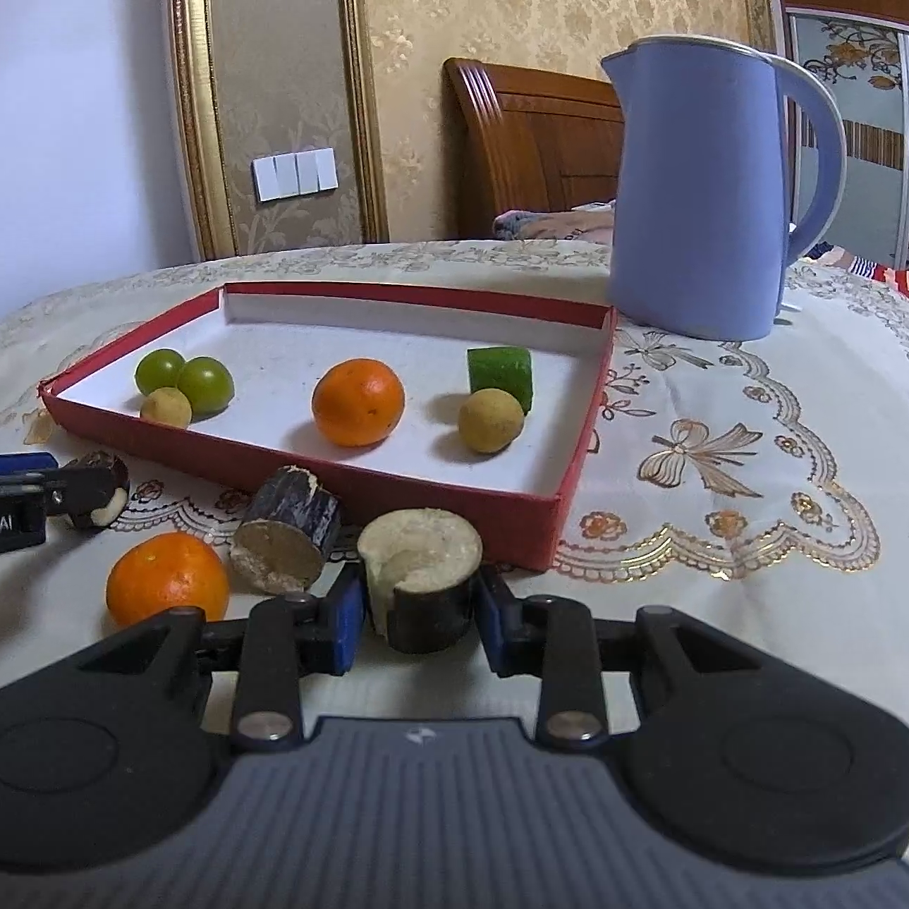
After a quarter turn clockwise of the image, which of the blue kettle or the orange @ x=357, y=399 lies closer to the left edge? the orange
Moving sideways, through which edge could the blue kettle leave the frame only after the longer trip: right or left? left
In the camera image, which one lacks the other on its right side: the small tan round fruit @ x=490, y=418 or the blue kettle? the blue kettle
